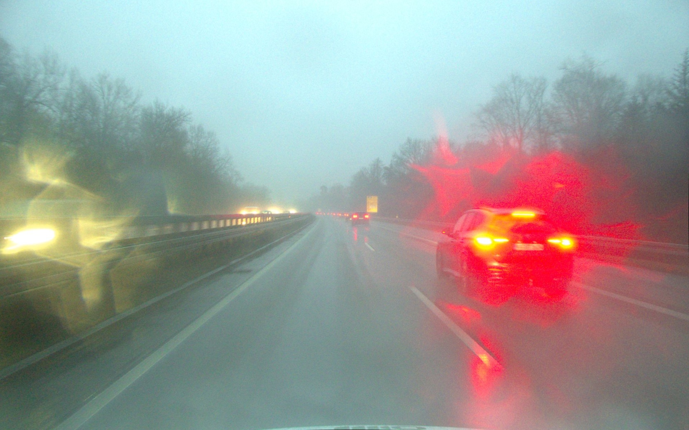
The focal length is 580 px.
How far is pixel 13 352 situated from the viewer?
556 centimetres

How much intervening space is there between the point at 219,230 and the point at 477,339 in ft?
47.8

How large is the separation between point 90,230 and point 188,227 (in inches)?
261

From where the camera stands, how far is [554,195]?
29.5 ft

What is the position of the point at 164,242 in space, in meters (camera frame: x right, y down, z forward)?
(-4.33, 0.68, 13.52)

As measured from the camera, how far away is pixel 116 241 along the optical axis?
35.4ft

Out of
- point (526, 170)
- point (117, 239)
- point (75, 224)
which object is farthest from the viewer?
point (117, 239)

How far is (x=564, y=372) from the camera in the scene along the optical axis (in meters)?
5.73

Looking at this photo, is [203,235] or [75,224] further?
[203,235]

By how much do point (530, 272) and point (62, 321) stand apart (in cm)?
650

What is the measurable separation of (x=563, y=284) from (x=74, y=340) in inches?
267

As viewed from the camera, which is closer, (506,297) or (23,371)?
(23,371)

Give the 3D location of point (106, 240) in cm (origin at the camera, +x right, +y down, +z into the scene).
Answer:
(-399, 45, 949)

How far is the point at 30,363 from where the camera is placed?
5.54 meters

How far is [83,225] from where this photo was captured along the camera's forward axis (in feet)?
29.6

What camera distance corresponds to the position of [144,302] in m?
8.66

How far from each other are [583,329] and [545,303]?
68 centimetres

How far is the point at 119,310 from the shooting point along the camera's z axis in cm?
808

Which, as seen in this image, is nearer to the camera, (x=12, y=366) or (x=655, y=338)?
(x=12, y=366)

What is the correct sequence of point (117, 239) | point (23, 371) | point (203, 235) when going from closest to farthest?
point (23, 371), point (117, 239), point (203, 235)

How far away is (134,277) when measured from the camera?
33.8 feet

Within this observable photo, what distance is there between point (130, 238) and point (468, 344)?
22.5 feet

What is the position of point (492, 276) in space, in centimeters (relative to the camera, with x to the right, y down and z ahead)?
(222, 97, 900)
